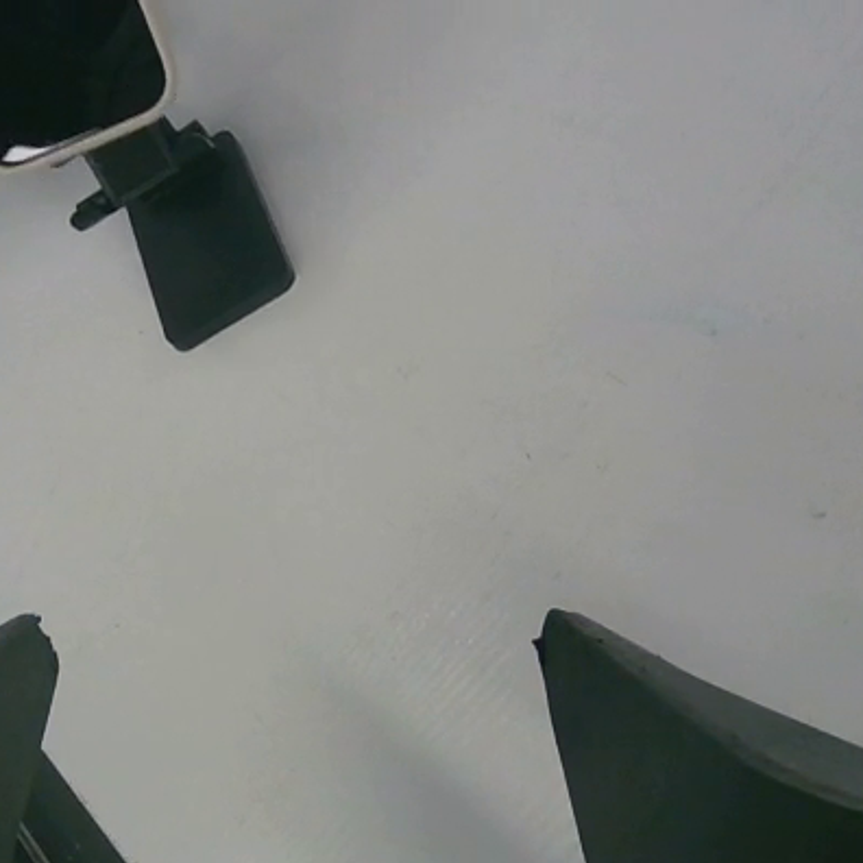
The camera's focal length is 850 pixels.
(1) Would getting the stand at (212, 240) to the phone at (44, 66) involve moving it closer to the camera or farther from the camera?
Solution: closer
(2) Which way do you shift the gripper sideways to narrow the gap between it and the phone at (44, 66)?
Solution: left
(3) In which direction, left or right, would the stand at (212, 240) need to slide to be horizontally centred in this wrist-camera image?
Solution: right
